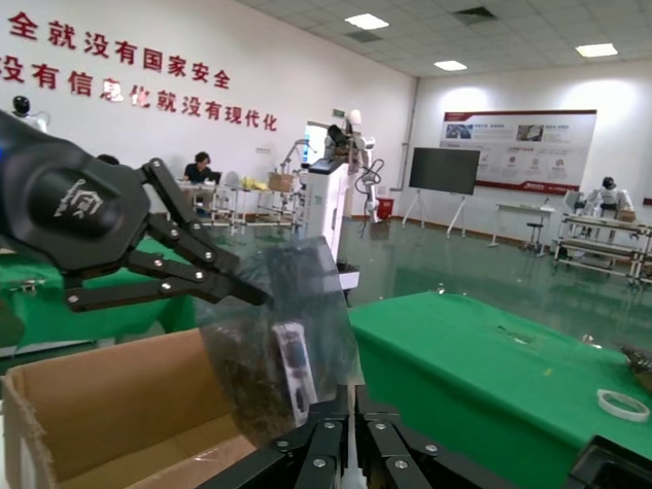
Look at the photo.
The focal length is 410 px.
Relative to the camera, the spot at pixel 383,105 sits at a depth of 7.97m.
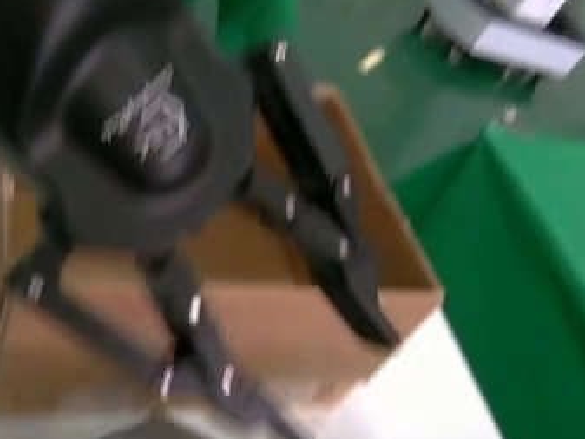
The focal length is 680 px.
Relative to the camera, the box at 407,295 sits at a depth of 0.49m.
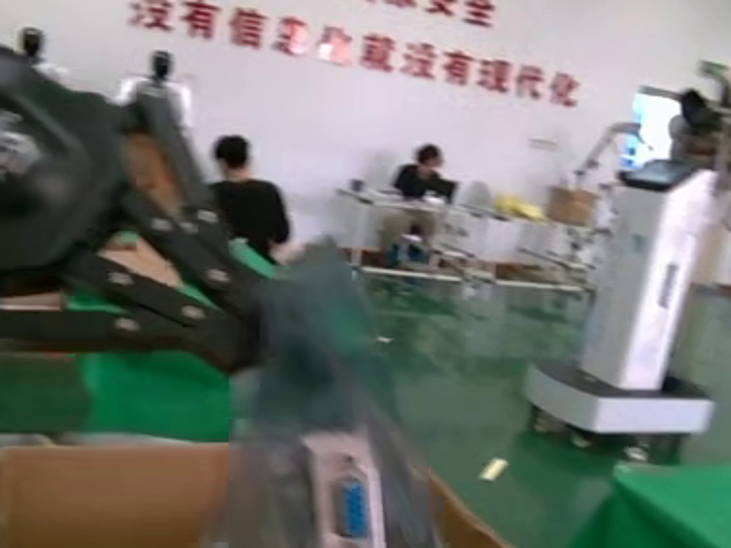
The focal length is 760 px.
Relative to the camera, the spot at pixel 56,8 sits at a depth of 5.46m.
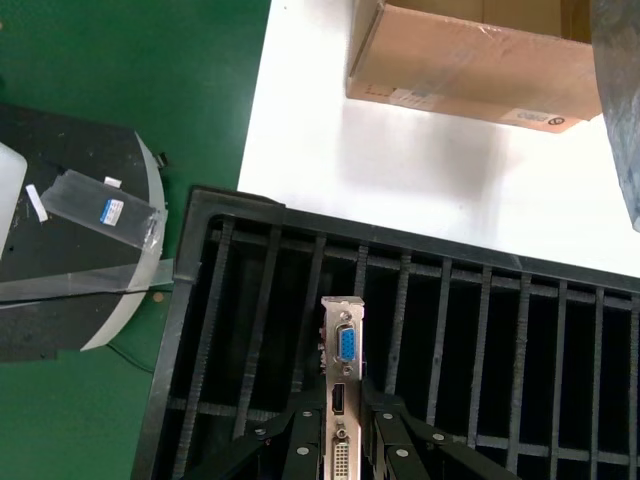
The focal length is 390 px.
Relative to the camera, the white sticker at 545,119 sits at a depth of 0.50m.
